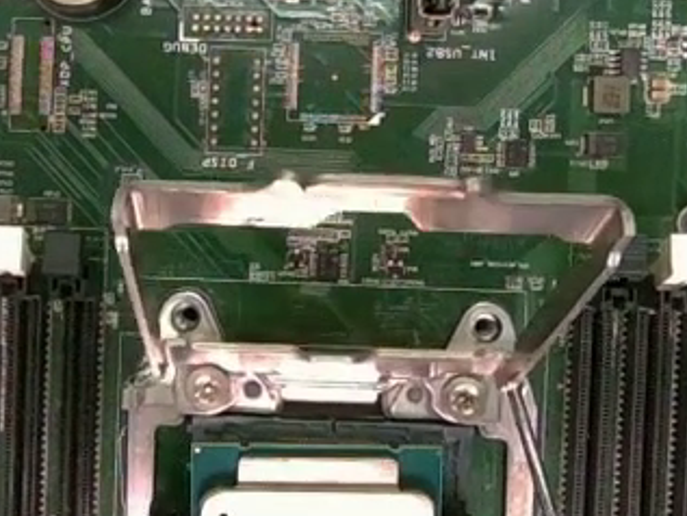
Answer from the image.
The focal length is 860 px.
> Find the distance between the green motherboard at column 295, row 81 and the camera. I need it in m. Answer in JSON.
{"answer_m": 0.161}
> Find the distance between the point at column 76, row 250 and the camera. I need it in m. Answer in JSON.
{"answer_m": 0.141}
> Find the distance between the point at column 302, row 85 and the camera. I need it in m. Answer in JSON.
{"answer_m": 0.161}
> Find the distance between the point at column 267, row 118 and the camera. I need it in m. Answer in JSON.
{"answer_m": 0.161}
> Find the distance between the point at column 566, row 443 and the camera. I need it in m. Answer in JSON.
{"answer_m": 0.165}
